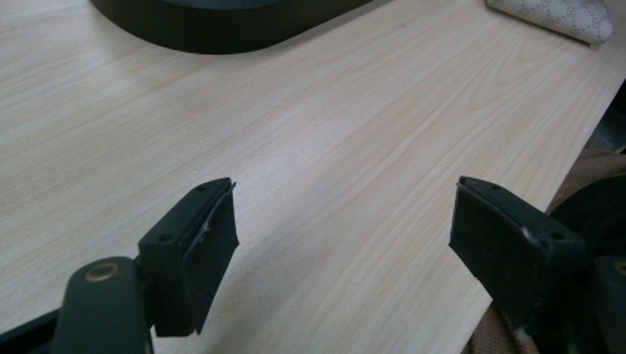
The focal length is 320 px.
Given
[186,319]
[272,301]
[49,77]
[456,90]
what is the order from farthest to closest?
[456,90] → [49,77] → [272,301] → [186,319]

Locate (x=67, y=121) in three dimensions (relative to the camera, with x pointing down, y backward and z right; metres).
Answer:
(-0.026, -0.148, -0.114)

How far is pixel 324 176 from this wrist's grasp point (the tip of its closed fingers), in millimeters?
51

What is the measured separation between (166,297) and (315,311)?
79 millimetres

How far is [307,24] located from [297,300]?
16.8 cm

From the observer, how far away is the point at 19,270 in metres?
0.118

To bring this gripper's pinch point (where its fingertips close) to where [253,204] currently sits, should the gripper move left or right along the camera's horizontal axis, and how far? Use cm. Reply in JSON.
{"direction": "left", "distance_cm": 3.7}

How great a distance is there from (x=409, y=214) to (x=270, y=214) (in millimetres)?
71

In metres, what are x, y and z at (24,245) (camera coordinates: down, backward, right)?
(0.026, -0.121, -0.110)

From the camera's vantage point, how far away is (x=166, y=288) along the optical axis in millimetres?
67

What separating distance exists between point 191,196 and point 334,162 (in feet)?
0.312

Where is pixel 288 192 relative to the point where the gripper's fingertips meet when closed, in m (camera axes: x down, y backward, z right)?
(0.000, -0.042, -0.021)

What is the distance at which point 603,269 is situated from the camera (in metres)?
0.060

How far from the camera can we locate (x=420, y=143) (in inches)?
7.39

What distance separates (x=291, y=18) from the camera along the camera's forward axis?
190mm

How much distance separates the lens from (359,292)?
141 mm

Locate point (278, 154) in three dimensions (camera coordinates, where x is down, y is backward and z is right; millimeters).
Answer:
(-12, -164, -18)

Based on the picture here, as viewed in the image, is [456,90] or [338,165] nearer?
[338,165]

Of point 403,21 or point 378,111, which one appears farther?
point 403,21

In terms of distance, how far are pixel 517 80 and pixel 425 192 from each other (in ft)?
0.454

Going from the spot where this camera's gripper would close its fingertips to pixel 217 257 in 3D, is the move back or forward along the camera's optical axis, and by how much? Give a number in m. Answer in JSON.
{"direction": "back", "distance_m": 0.028}

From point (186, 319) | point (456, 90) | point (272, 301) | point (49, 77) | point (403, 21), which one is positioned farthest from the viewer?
point (403, 21)

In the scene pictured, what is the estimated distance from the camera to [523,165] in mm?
198

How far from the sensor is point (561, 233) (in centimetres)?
6.7

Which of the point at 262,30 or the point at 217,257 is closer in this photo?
the point at 217,257

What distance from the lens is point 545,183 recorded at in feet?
0.639

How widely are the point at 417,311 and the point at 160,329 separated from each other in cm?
11.1
